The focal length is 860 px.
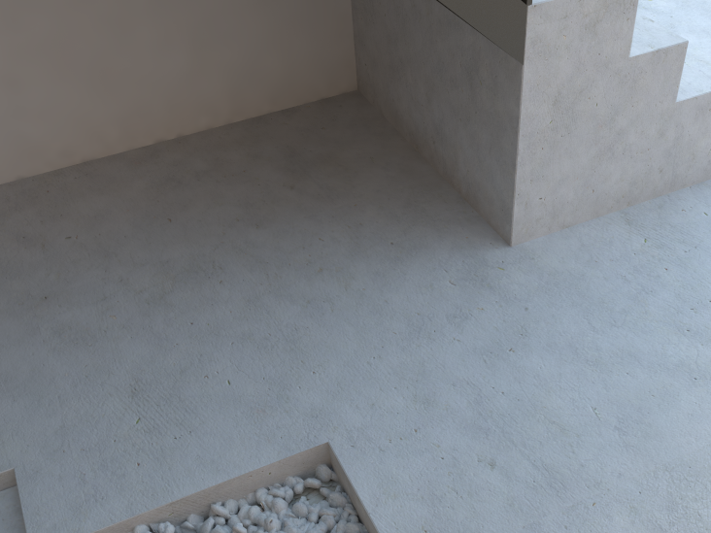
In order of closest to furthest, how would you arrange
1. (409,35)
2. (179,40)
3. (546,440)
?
1. (546,440)
2. (409,35)
3. (179,40)

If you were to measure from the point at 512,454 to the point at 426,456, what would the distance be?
20cm

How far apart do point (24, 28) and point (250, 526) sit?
1.78 metres

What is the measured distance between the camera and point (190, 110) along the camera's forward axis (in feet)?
10.5

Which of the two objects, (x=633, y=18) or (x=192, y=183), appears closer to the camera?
(x=633, y=18)

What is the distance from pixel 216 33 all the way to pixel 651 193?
5.14 feet

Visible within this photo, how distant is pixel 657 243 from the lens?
2551 millimetres

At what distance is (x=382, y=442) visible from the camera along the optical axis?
203cm

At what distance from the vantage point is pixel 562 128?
2.40m

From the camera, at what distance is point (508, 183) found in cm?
248

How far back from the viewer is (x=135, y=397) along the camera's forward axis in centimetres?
220

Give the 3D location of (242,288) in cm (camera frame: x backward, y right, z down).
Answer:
(-252, -33, 7)

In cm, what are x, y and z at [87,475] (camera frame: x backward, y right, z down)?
(-202, -63, 49)

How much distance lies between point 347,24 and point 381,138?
0.46 m

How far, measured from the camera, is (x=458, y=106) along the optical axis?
2.64 meters

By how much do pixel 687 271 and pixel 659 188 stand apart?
376mm

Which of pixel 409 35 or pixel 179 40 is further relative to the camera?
pixel 179 40

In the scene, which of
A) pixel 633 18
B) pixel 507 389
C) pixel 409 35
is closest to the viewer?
pixel 507 389

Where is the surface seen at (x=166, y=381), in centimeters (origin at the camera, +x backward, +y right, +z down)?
(-224, -49, 30)

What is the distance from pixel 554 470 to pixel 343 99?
74.3 inches

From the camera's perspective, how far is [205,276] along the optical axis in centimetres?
257

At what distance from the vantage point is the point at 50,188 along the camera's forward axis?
3.01 m

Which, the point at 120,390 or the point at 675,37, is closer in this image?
the point at 120,390
